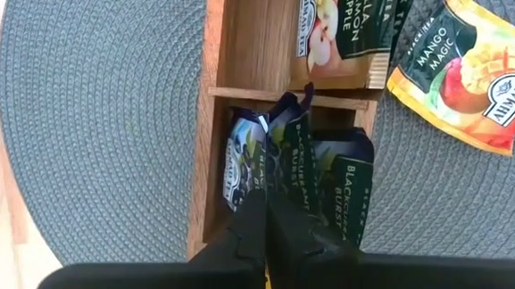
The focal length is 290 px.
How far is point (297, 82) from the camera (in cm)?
15.2
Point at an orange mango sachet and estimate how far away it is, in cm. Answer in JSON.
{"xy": [456, 63], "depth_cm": 15.3}
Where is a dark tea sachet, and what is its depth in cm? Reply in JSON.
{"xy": [289, 144], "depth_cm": 11.9}
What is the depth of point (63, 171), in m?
0.207
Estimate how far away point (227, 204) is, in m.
0.153
